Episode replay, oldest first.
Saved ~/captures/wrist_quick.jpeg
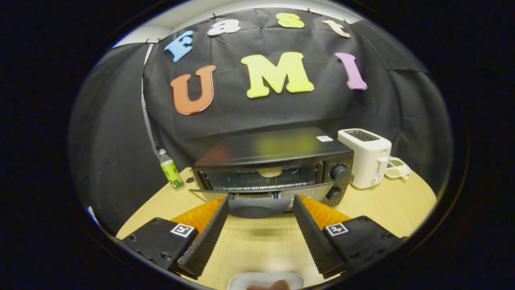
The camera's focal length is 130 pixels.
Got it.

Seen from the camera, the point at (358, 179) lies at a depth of 31 cm.
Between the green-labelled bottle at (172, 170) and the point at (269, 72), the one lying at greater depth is the point at (269, 72).
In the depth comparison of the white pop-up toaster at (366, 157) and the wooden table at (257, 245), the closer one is the wooden table.
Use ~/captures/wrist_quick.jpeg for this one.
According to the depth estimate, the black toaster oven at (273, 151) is 26 cm from the camera.
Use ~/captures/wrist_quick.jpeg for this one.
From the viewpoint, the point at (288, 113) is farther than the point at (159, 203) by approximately 23 cm.
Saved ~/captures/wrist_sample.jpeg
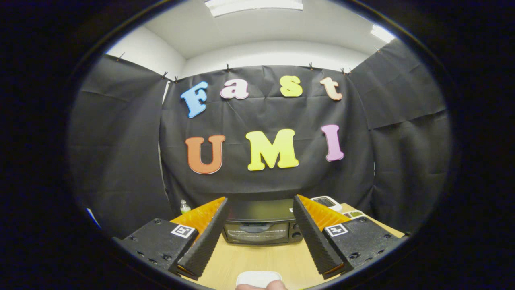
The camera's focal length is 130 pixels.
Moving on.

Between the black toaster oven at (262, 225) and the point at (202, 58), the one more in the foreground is the black toaster oven at (262, 225).
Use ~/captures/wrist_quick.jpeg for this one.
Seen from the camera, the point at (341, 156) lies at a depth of 21 cm.
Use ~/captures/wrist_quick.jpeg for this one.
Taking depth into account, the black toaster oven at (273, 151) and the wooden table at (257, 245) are 24 cm apart.
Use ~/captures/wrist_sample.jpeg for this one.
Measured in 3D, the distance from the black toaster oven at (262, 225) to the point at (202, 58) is 212 cm.
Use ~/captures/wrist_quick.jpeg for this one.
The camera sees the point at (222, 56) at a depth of 54 cm.
